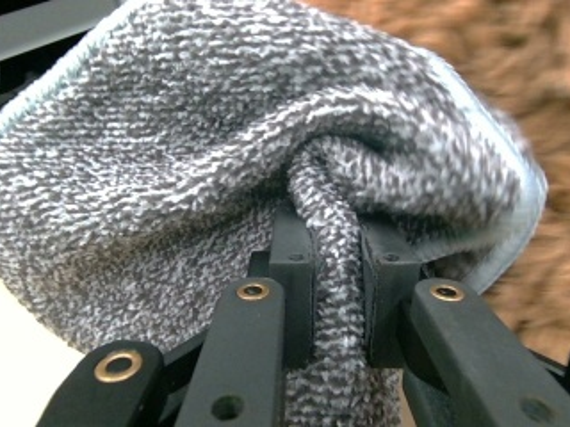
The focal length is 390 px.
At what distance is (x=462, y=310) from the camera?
6.6 centimetres

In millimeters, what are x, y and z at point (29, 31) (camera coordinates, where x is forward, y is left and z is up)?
(1641, 1072, 767)

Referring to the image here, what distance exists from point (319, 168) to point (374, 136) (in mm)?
15

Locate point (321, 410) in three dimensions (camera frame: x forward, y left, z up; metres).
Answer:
(0.081, -0.008, -0.042)

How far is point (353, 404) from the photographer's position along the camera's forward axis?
0.081 m

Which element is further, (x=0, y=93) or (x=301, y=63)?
(x=0, y=93)

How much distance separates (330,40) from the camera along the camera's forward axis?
0.294 feet

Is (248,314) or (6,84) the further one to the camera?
(6,84)

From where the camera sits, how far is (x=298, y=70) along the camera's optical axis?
9.1 cm

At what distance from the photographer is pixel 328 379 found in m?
0.081

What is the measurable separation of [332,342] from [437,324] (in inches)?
1.01

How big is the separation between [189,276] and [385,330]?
0.056 meters

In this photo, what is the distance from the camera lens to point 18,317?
0.946ft

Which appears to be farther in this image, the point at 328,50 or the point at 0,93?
the point at 0,93

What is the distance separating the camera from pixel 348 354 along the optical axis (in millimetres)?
81

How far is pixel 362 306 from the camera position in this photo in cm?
8.4

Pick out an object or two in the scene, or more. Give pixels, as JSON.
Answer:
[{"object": "grey knitted hat", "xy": [212, 152]}]

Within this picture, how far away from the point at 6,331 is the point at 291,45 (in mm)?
304
